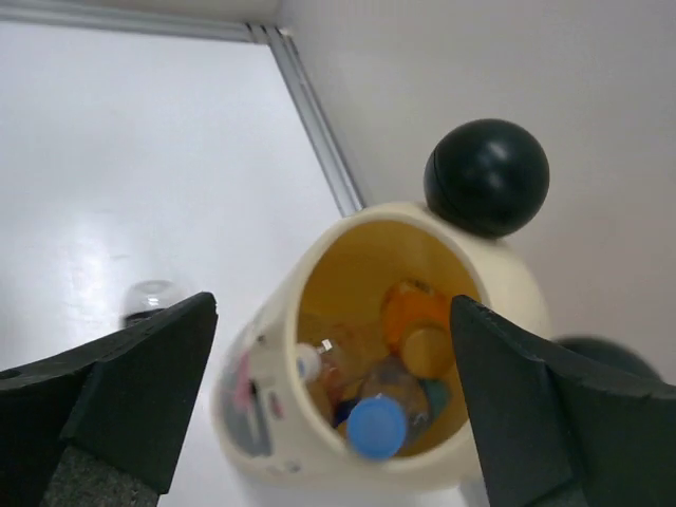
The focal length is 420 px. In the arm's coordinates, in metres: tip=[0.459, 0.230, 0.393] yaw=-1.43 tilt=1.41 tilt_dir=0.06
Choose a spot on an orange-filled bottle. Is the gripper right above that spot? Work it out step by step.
Orange-filled bottle: pixel (414, 322)
Spot straight below the gripper: (190, 423)
Gap right in the image ≈ 0.120 m
Gap up in the image ≈ 0.052 m
Image right, in the arm's axes = (cos(yaw), sin(yaw)) = (cos(-1.43), sin(-1.43)) = (0.140, -0.990)
Image up, in the arm's axes = (-sin(yaw), cos(yaw)) = (0.990, 0.140)
Move = gap right × image right + gap up × image up = 0.120 × (0.140, -0.990) + 0.052 × (0.990, 0.140) = (0.068, -0.112) m
New position = tip + move = (0.459, 0.230) + (0.068, -0.112) = (0.527, 0.118) m
Length of the move = √(0.068² + (-0.112)²) = 0.131 m
Lined up (within 0.02 m)? 0.131 ≥ 0.02, so no
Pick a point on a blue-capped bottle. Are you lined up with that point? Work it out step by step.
Blue-capped bottle: pixel (379, 426)
Spot straight below the gripper: (190, 423)
Gap right in the image ≈ 0.069 m
Gap up in the image ≈ -0.028 m
Image right, in the arm's axes = (cos(yaw), sin(yaw)) = (cos(-1.43), sin(-1.43)) = (0.140, -0.990)
Image up, in the arm's axes = (-sin(yaw), cos(yaw)) = (0.990, 0.140)
Move = gap right × image right + gap up × image up = 0.069 × (0.140, -0.990) + (-0.028) × (0.990, 0.140) = (-0.018, -0.072) m
New position = tip + move = (0.459, 0.230) + (-0.018, -0.072) = (0.441, 0.158) m
Length of the move = √((-0.018)² + (-0.072)²) = 0.074 m
Lined up (within 0.02 m)? 0.074 ≥ 0.02, so no
